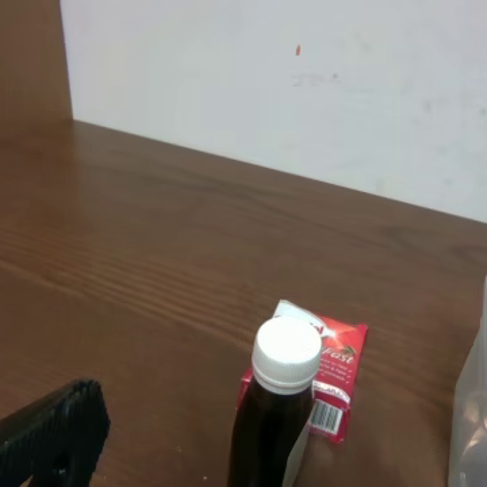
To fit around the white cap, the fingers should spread 0.028 m.
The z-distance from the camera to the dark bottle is 0.192 m.
